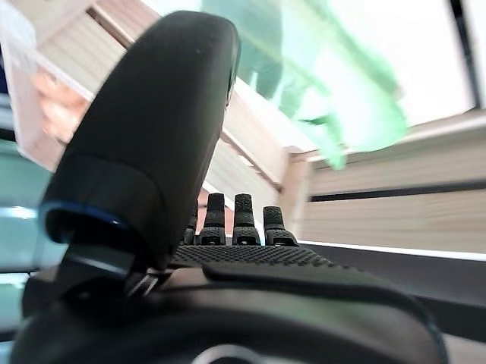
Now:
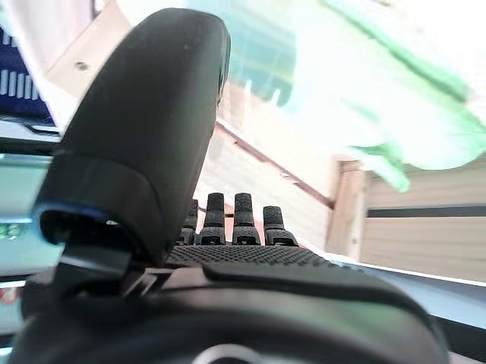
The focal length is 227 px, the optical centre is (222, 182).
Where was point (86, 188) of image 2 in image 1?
on the gripper
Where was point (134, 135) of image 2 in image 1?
on the gripper
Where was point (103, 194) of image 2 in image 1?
on the gripper
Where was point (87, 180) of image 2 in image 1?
on the gripper
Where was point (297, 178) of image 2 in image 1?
[252, 161]
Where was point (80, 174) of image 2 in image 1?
on the gripper
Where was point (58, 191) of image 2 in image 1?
on the gripper
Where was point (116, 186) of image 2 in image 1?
on the gripper
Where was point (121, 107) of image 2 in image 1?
on the gripper
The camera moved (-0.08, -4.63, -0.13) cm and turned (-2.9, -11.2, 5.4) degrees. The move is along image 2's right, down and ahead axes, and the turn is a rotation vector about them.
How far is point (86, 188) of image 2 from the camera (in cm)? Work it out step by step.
Match in image 1: it moves with the camera, so can't triangulate
Estimated depth ≈ 4.9 cm
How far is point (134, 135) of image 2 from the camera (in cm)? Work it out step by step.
Match in image 1: it moves with the camera, so can't triangulate
Estimated depth ≈ 5.5 cm
